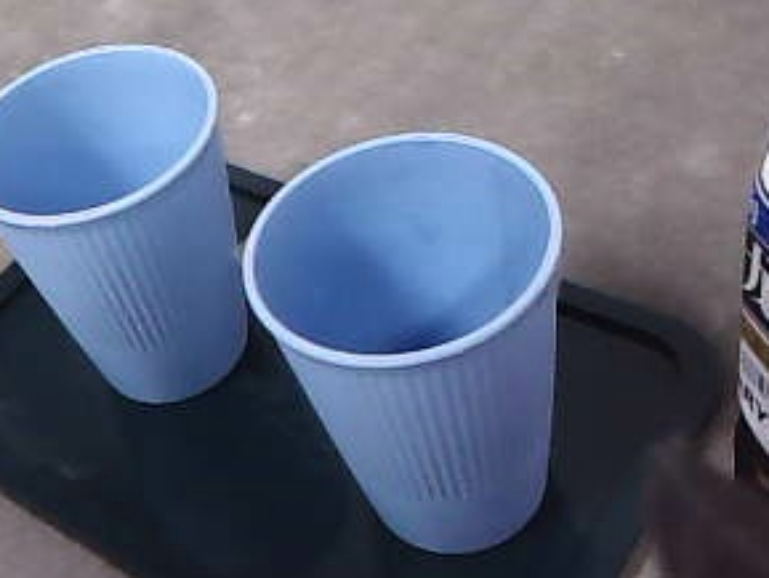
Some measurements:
Quick one: is the blue cup at 91,161 under 100 mm wide? Answer yes or no. Yes
Next: overall length of the blue cup at 91,161. (Unit: millimetres) Roughly is fine. Answer in a sentence. A ruler laid along the blue cup at 91,161 would read about 117 mm.
